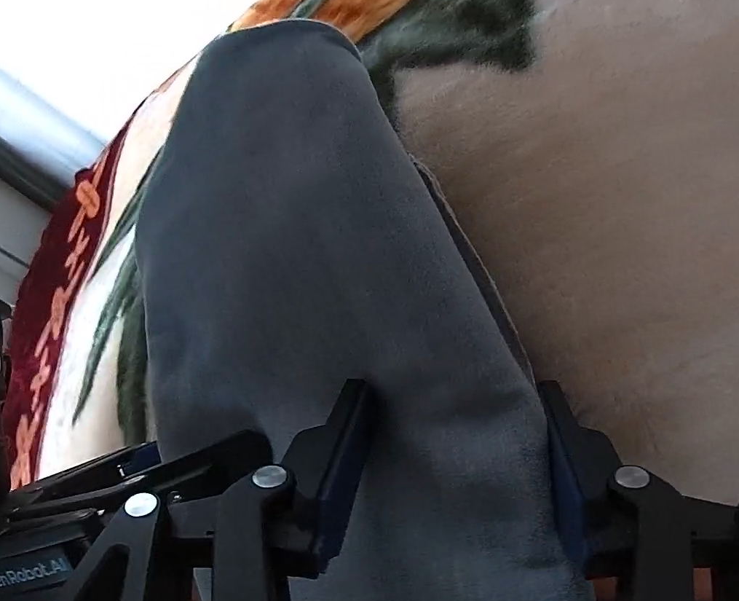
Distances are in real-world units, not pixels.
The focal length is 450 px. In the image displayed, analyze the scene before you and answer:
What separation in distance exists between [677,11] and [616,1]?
2.7cm

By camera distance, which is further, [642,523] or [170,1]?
[170,1]

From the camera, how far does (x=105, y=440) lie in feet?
0.94

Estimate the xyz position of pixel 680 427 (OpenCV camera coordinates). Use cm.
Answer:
(7.5, 3.3, 8.8)

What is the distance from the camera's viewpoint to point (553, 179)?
0.12 meters

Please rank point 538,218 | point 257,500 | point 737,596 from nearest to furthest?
point 737,596 → point 257,500 → point 538,218

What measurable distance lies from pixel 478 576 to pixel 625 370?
6.3cm

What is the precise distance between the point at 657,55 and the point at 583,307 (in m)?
0.09

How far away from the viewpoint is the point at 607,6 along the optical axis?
13.1 cm

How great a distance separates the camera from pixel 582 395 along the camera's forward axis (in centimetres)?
10.6

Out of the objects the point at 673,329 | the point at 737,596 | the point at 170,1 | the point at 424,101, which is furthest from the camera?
the point at 170,1

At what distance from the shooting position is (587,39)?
0.430 ft

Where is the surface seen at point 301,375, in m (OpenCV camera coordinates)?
(-0.021, 0.023, 0.136)

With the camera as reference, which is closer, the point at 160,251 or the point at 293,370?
the point at 293,370

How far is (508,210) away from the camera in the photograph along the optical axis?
131 millimetres

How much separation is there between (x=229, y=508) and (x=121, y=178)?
28.69 inches

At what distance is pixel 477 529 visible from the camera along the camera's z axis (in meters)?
0.09

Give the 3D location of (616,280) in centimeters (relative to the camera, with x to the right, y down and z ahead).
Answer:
(6.5, -0.5, 10.6)

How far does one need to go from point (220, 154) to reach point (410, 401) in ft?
0.40

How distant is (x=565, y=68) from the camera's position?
13.2 centimetres

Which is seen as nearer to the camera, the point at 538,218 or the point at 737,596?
the point at 737,596

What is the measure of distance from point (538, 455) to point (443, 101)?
13.6cm

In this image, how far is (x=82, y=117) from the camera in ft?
2.78
